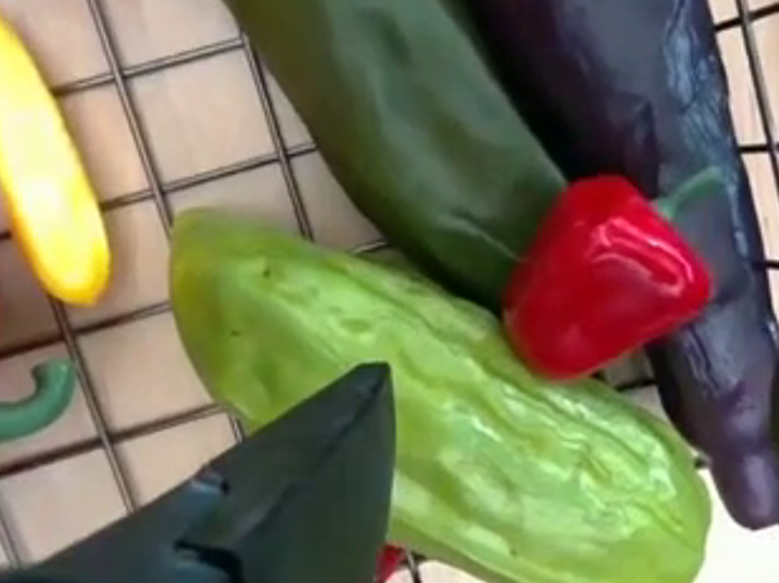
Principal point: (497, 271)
> Locate the small red chilli in 3D relative to the camera. Output x, y, z in cm, where the axes are x right, y down, z forward.
(1.9, 0.1, 13.9)
> In the camera's frame, with x right, y down, z forward, what is the (x, y, z) position of the green cucumber in cm?
(-0.8, 2.5, 14.6)
> Along the camera axes (x right, y down, z forward), how far is the purple eggplant from the camera in each direction? Give signed values in cm.
(2.2, -3.3, 15.4)
